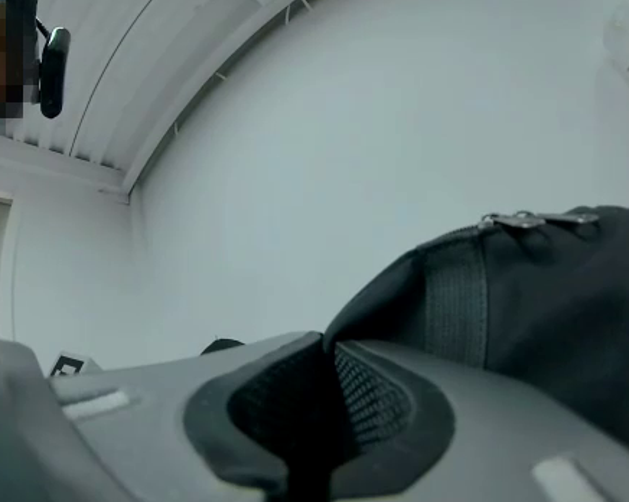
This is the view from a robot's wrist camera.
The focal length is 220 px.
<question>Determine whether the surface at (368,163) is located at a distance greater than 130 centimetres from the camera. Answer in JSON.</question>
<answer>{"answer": false}</answer>
